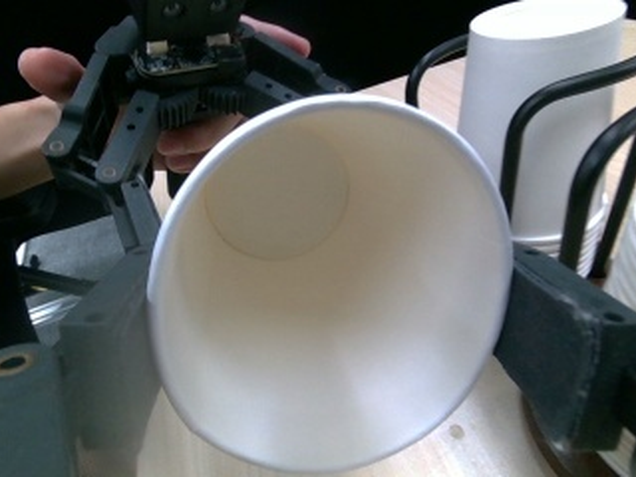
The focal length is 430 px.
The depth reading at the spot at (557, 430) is 8 cm.
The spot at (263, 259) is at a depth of 14 cm.
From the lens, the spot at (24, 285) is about 129 cm away.
